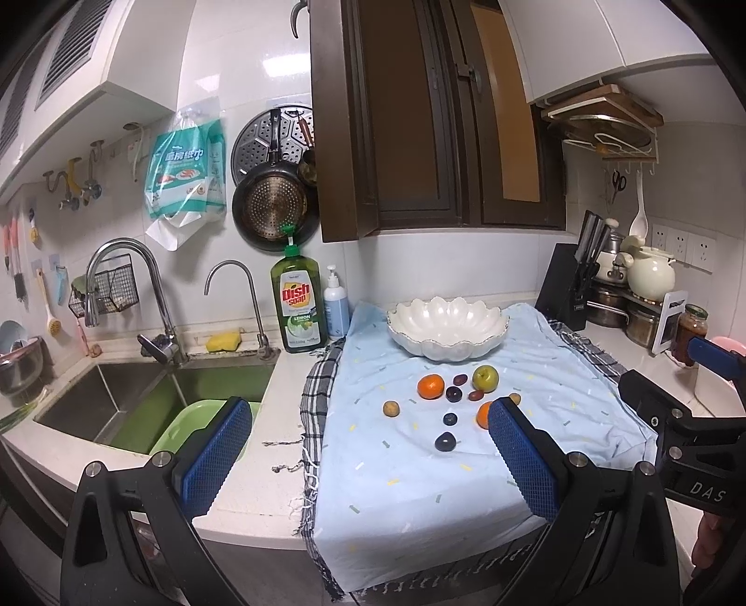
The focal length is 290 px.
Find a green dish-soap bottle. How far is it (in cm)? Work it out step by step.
Location: (296, 278)
Endpoints: (288, 225), (306, 351)
Apparent span = √((306 − 288)² + (351 − 225)²) = 127 px
Physical span ≈ 29.3 cm
Distance from the camera = focal length × physical span ÷ apparent span = 290 × 29.3 ÷ 127 = 66.9 cm
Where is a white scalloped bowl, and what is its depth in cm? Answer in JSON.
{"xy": [441, 331], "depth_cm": 70.6}
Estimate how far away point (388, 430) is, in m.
0.40
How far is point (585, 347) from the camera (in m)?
0.56
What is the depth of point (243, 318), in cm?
74.7
